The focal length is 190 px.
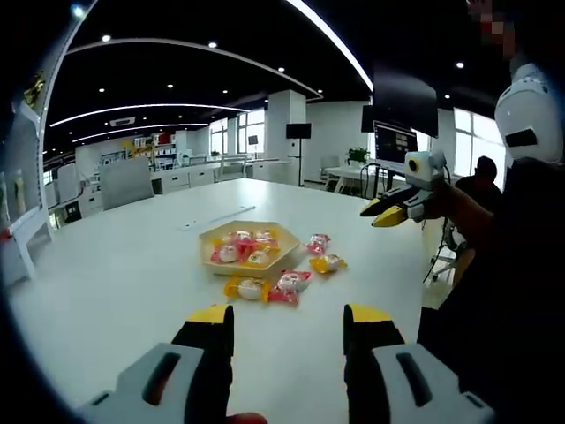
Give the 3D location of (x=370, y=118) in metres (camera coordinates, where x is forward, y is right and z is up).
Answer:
(1.739, 0.923, 1.084)

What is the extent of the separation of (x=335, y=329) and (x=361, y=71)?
3.65m

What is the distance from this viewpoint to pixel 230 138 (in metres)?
5.74

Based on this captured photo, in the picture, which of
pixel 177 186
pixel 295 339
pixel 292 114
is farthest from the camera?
pixel 292 114

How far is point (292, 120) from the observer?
4088mm

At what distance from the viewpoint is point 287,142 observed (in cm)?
417.0

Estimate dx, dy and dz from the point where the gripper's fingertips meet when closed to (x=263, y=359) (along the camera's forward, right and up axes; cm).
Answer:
(3.6, -2.5, -10.8)

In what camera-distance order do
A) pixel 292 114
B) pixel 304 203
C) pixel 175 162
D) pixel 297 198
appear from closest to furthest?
pixel 304 203
pixel 297 198
pixel 292 114
pixel 175 162

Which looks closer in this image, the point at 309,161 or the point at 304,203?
the point at 304,203

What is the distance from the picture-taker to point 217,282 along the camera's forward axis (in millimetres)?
285

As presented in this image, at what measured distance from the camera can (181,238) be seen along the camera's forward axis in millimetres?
426

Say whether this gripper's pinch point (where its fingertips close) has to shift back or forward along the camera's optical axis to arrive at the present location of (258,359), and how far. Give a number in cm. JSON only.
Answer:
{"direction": "forward", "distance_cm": 3.4}

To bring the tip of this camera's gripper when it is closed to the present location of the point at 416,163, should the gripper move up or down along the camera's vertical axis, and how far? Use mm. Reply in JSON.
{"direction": "up", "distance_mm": 142}

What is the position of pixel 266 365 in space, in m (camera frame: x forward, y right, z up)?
(0.152, -0.024, -0.162)

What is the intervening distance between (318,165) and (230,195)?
4.56 m

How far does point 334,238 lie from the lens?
1.487 ft

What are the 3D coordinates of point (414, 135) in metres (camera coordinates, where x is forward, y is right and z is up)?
(0.886, 0.790, 0.499)

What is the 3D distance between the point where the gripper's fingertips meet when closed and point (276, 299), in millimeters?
148

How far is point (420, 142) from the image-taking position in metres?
3.32

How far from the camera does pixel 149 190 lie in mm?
1129

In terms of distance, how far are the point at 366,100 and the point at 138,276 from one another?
539.4 centimetres

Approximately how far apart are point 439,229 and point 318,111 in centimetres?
432.8

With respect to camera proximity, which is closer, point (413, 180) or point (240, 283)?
point (240, 283)

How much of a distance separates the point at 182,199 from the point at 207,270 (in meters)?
0.63

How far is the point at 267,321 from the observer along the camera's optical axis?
21.7 centimetres

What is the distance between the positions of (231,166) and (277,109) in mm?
2412
